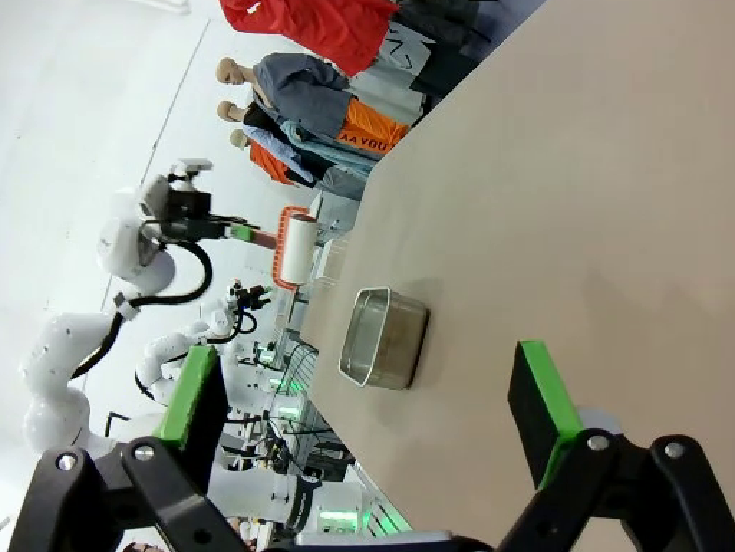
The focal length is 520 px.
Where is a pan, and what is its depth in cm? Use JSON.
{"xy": [388, 335], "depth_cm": 59.0}
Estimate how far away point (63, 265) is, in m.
3.274
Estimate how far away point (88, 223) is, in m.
3.372
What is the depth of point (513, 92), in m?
0.585
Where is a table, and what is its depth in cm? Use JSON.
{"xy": [606, 151], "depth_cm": 37.4}
